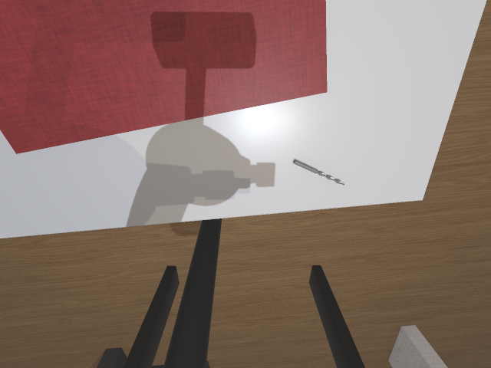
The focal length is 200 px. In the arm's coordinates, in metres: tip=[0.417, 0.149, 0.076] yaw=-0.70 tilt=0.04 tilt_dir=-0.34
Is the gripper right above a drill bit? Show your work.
Drill bit: at (317, 171)
Where the gripper would land: (240, 188)
Error right in the picture ~ 0.079 m
Error up in the picture ~ 0.021 m
Picture right, in the arm's axes = (cos(yaw), sin(yaw)) = (cos(-0.70), sin(-0.70)) = (0.765, -0.644)
Picture up, in the arm's axes = (-sin(yaw), cos(yaw)) = (0.644, 0.765)
Move = error right * picture right + error up * picture up = 0.079 * (0.765, -0.644) + 0.021 * (0.644, 0.765) = (0.074, -0.035) m
Goal = tip + move = (0.417, 0.149) + (0.074, -0.035) = (0.491, 0.114) m
Length of the move = sqrt(0.074**2 + (-0.035)**2) = 0.082 m
Lined up (within 0.02 m)? 0.082 >= 0.02, so no
